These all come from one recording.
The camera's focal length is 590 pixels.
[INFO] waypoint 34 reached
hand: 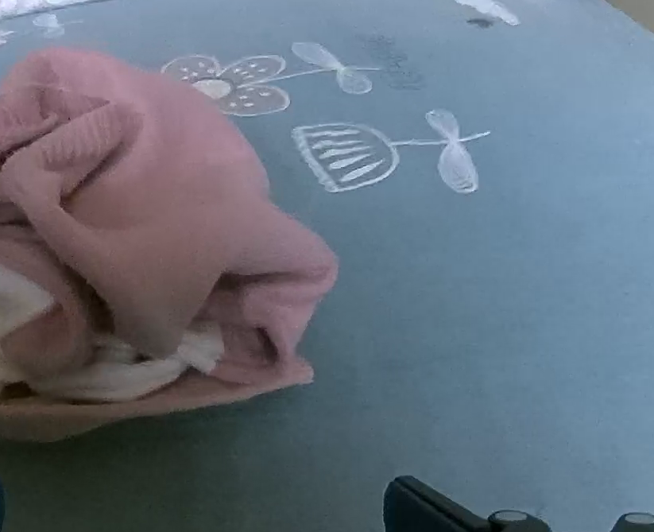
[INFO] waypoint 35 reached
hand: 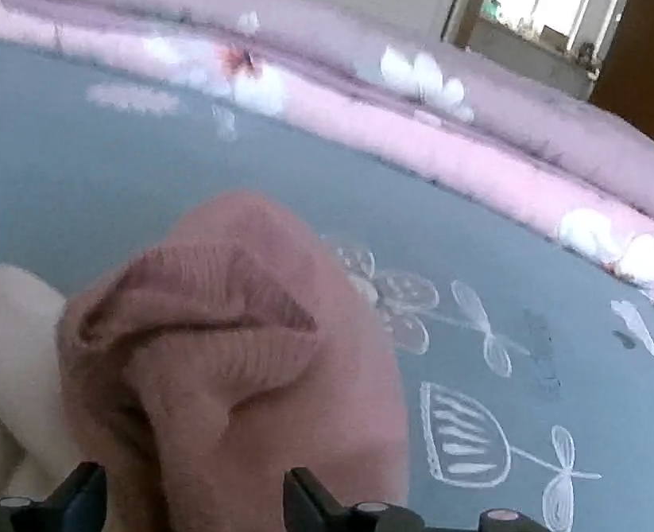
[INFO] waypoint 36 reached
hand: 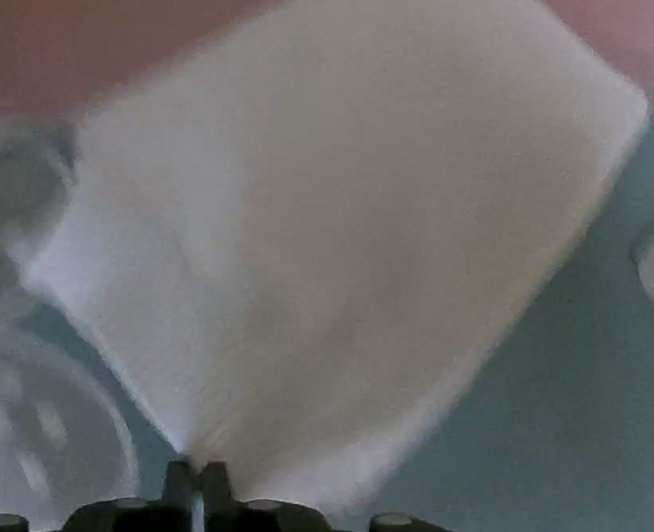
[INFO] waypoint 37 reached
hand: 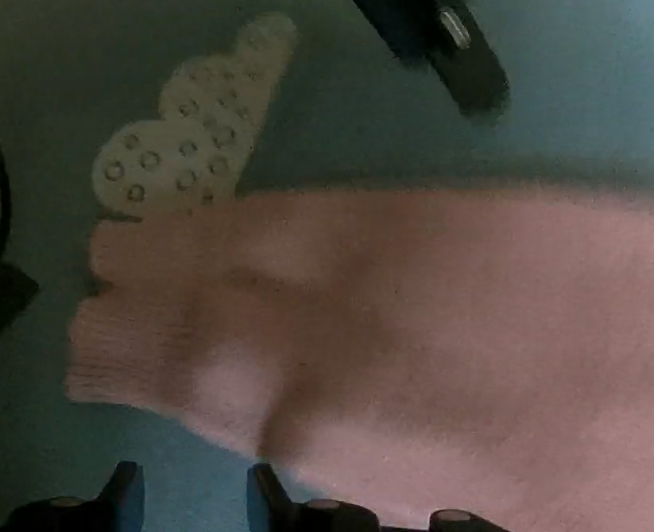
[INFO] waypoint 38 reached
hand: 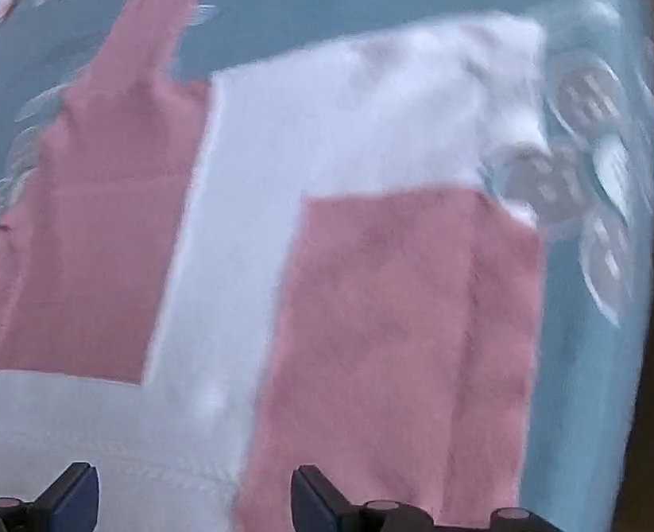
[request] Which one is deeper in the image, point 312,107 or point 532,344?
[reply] point 312,107
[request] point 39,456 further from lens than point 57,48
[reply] no
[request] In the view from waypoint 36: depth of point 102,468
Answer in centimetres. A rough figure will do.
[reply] 15 cm
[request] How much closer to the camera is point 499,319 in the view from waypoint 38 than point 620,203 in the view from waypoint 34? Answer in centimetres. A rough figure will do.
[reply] 16 cm
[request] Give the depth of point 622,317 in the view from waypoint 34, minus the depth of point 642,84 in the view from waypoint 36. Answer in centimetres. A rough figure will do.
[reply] 9 cm
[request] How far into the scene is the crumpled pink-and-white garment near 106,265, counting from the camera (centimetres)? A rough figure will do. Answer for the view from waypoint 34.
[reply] 22 cm
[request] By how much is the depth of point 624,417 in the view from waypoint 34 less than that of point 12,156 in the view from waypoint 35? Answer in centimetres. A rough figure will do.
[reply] 23 cm
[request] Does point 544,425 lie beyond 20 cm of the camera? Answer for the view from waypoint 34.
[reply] yes
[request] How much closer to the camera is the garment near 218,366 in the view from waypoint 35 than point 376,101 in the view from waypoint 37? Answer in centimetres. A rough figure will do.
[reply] 6 cm
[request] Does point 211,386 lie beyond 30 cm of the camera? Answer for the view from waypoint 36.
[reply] no
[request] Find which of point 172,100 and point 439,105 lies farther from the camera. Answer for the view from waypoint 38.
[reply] point 172,100
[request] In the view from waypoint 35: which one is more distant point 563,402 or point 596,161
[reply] point 596,161
